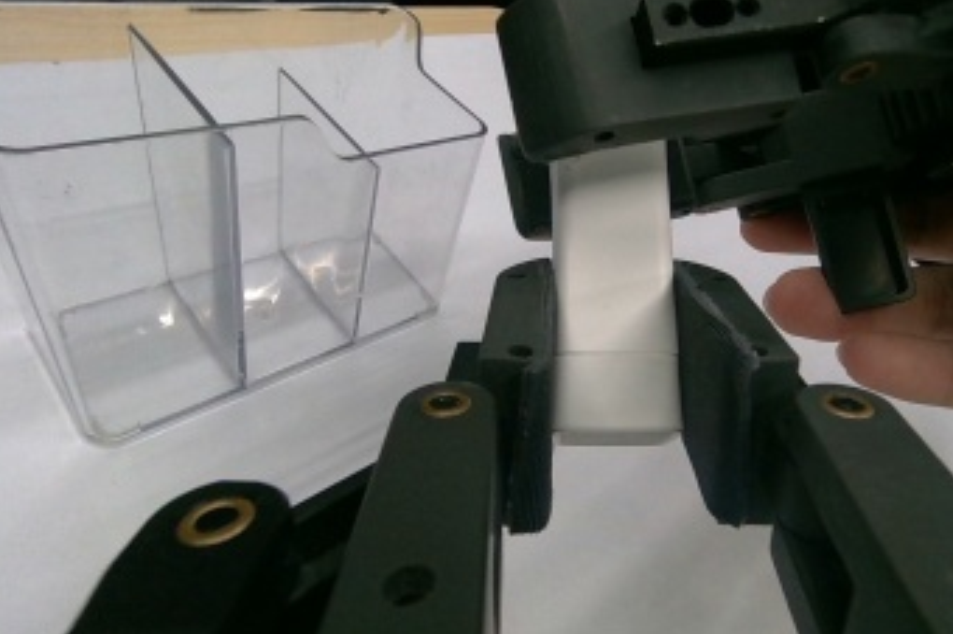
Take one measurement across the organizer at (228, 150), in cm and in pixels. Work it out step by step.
Physical size: about 13.2 cm
Opposite edges: (5, 257), (428, 78)
Size in the image = sqrt((428 - 5)^2 + (257 - 78)^2) = 459 px
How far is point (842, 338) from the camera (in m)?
0.14
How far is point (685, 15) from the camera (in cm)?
8.4
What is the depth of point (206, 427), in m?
0.19
